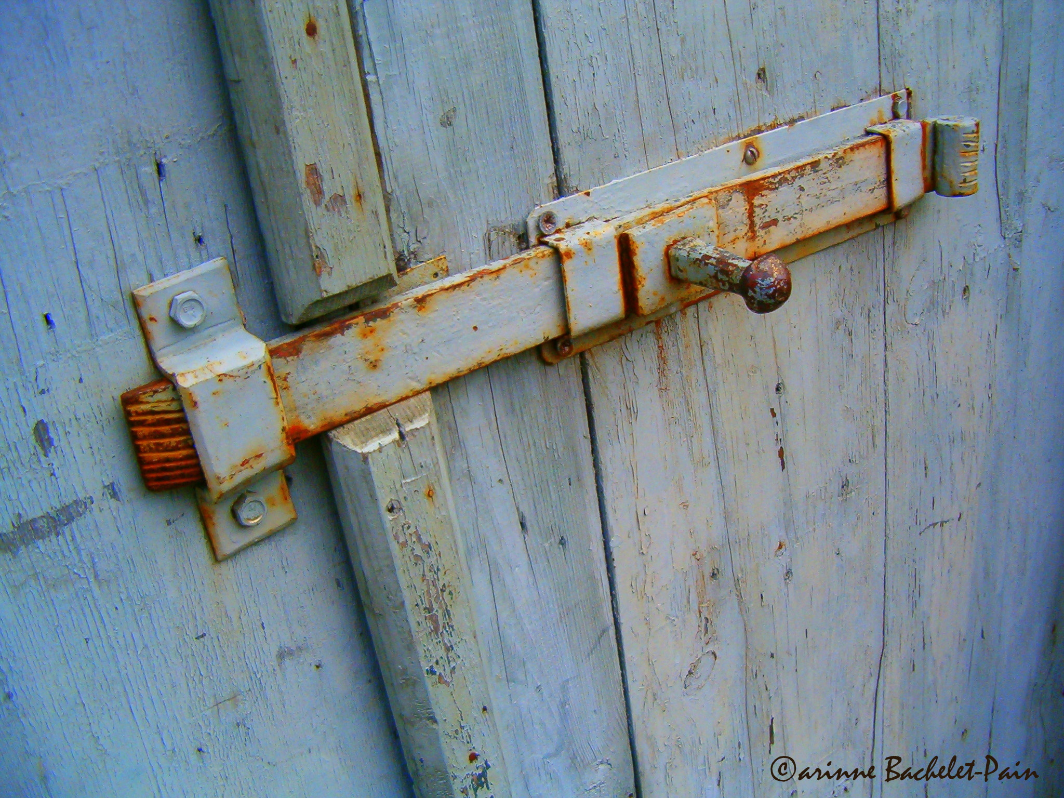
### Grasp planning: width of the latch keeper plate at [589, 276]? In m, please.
0.024 metres.

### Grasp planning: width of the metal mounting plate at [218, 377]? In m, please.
0.036 metres.

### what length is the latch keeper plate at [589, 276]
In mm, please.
44 millimetres.

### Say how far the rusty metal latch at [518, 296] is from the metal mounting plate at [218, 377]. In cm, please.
13.0 centimetres.

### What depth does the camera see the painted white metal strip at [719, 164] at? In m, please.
0.575 metres.

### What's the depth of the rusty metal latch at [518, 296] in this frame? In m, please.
0.515 metres.

